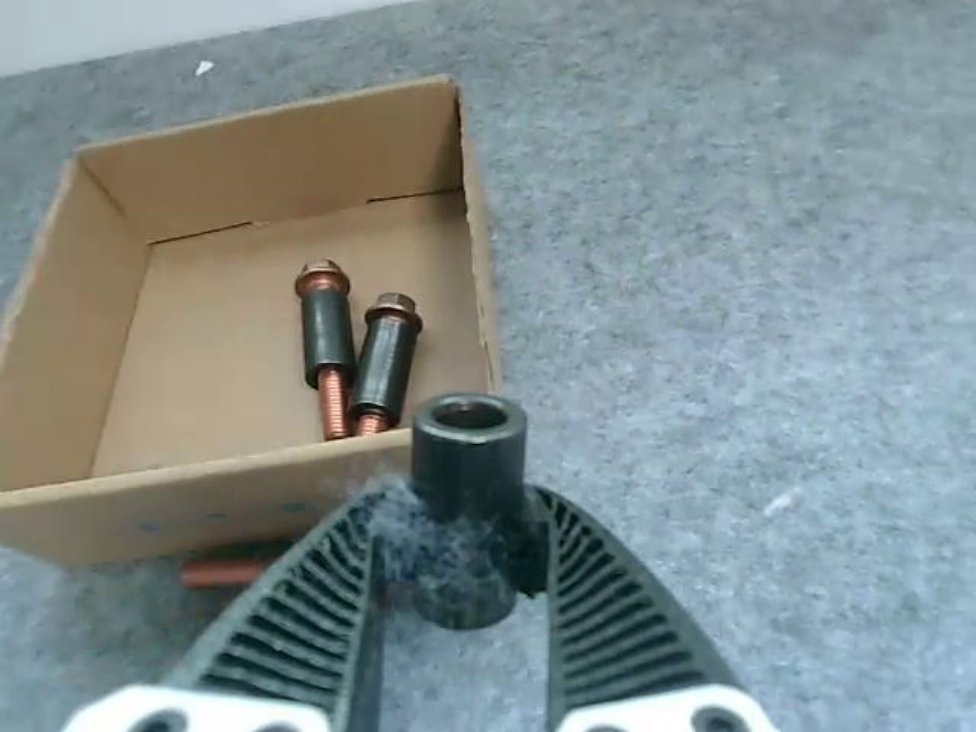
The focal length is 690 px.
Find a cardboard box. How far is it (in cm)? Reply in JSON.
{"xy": [160, 430], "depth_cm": 25.0}
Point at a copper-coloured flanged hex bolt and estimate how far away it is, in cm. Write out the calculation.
Position in the image: (324, 282)
Edges: (304, 352), (352, 347)
Apparent span = √((352 − 304)² + (352 − 347)²) = 48 px
Physical span ≈ 1.7 cm
Depth = focal length × physical span ÷ apparent span = 690 × 1.7 ÷ 48 = 24.4 cm
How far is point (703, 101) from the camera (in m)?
0.306
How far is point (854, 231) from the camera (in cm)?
25.4
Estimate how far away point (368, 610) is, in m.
0.092
